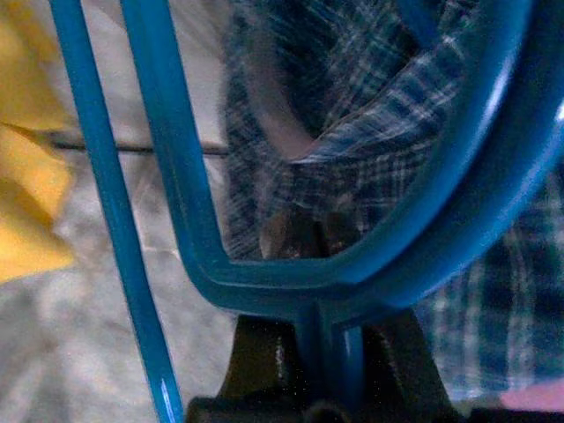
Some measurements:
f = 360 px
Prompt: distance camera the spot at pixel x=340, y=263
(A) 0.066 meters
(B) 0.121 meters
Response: (A) 0.066 meters

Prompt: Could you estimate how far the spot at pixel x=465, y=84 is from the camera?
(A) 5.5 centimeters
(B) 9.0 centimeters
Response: (A) 5.5 centimeters

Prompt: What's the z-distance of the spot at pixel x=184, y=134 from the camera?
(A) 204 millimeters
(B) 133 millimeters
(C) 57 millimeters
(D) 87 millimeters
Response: (D) 87 millimeters

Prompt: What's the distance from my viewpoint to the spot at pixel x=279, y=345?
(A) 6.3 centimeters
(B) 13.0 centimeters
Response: (A) 6.3 centimeters

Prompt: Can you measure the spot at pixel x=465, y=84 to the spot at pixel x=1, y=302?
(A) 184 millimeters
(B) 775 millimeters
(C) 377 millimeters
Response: (B) 775 millimeters

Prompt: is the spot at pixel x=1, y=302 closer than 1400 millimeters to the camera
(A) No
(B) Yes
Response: (B) Yes

